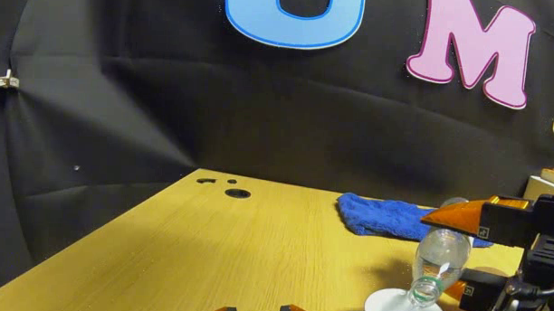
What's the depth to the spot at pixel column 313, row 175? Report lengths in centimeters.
About 68.2 centimeters.
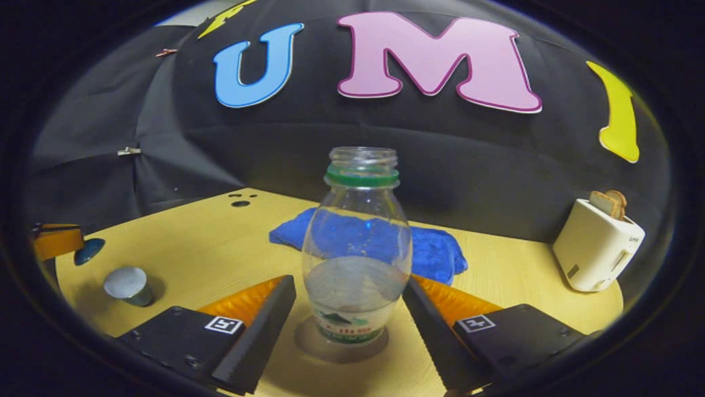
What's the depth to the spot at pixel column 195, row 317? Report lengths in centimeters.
About 6.4 centimeters.
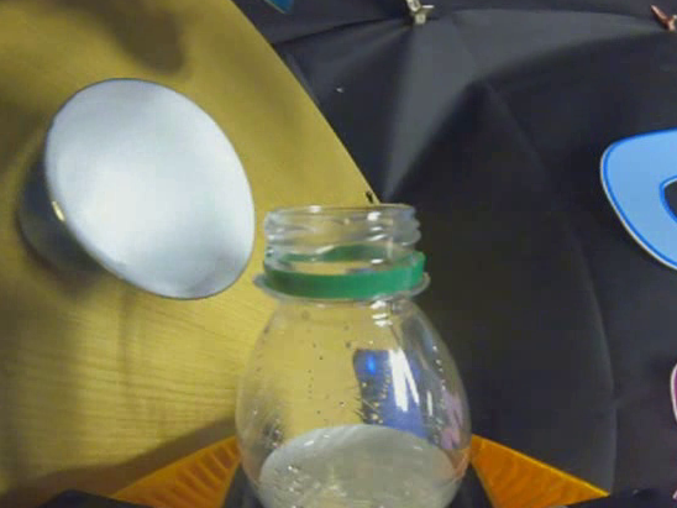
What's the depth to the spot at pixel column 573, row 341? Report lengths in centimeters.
About 42.4 centimeters.
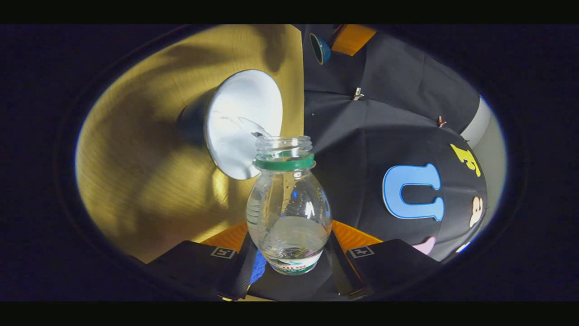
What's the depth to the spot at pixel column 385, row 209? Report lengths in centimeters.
About 41.3 centimeters.
